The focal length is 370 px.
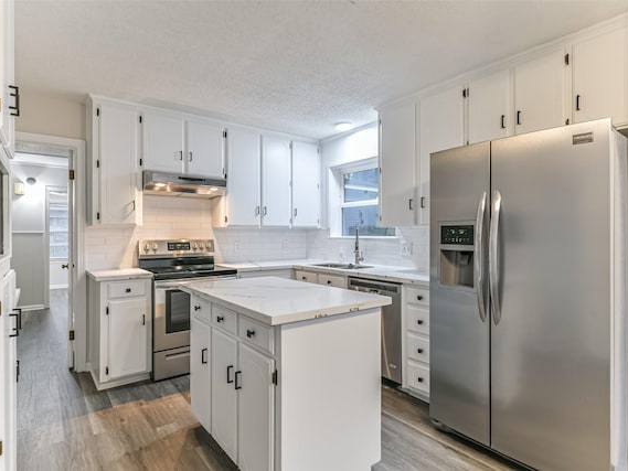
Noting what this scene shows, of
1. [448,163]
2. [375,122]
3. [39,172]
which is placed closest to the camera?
[448,163]

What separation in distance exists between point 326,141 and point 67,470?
151 inches

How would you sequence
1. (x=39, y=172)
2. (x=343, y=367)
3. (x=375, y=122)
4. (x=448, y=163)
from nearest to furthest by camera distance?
(x=343, y=367), (x=448, y=163), (x=375, y=122), (x=39, y=172)

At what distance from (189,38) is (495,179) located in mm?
1954

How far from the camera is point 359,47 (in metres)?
2.34

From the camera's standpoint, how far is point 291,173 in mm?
4426

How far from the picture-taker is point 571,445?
1772 millimetres

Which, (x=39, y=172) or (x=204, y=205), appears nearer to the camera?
(x=204, y=205)

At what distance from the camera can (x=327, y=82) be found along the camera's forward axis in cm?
286

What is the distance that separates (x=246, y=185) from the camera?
4.06 meters

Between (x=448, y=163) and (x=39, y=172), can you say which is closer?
(x=448, y=163)

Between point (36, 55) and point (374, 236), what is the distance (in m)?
3.19

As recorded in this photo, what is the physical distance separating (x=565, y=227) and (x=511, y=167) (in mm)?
416

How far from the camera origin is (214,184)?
146 inches

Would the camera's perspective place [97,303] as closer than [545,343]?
No

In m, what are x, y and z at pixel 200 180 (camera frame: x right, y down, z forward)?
(-1.10, -0.53, 3.60)

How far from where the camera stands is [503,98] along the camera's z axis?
2519 mm

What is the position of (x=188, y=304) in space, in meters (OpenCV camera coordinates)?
(-1.14, 0.63, 3.39)

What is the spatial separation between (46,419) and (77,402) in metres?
0.28

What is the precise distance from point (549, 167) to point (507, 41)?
0.94 m

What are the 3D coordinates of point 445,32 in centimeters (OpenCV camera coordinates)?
(77, -118, 217)

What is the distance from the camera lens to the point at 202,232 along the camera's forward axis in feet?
13.5

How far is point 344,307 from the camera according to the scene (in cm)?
171
